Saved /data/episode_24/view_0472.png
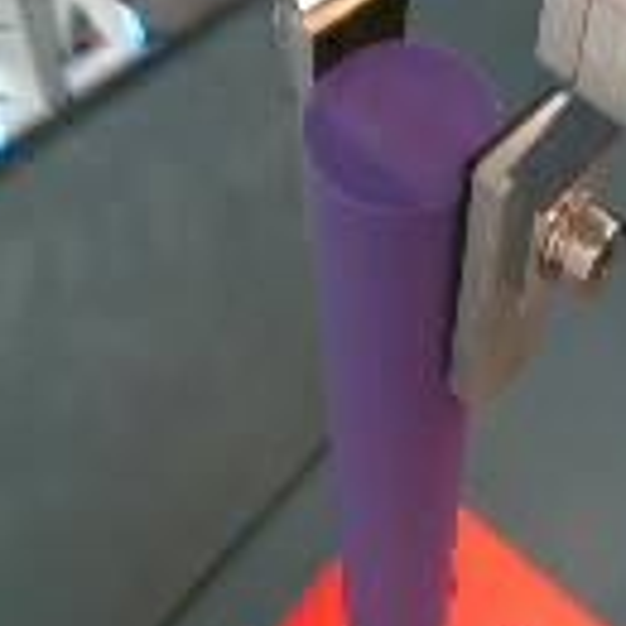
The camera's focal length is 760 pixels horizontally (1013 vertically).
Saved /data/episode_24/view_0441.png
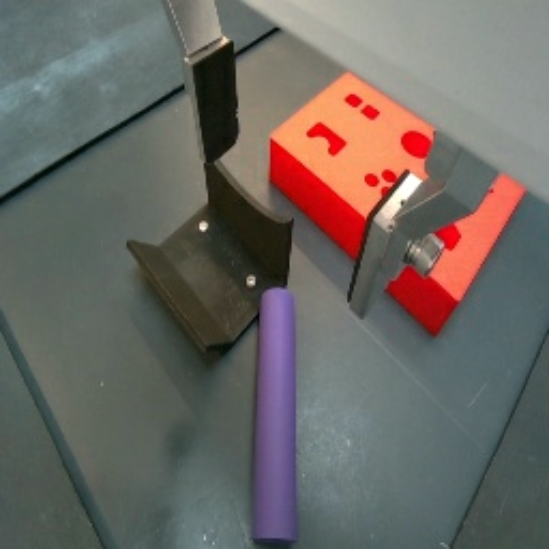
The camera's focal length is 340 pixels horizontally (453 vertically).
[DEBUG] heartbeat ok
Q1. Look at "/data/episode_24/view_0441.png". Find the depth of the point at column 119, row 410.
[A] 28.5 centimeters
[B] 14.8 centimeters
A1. [A]

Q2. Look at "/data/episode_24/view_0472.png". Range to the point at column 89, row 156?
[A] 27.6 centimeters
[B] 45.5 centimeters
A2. [B]

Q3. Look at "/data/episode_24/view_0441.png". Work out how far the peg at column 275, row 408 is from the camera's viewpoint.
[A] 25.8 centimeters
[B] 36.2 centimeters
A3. [A]

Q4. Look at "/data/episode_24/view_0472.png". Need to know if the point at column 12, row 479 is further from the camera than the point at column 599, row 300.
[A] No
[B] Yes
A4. [A]

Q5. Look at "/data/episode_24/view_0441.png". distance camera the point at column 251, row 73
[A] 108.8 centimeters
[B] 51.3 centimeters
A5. [B]

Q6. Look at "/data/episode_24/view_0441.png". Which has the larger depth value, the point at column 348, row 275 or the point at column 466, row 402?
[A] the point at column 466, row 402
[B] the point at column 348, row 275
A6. [B]

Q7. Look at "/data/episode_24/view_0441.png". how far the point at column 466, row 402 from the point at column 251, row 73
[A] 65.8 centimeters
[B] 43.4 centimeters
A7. [B]

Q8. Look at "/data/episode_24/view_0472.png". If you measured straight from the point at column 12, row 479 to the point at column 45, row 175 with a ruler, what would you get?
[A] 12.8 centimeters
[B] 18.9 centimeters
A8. [A]

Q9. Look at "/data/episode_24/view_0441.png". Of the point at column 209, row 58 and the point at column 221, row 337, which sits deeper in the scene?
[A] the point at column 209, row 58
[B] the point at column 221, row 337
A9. [B]

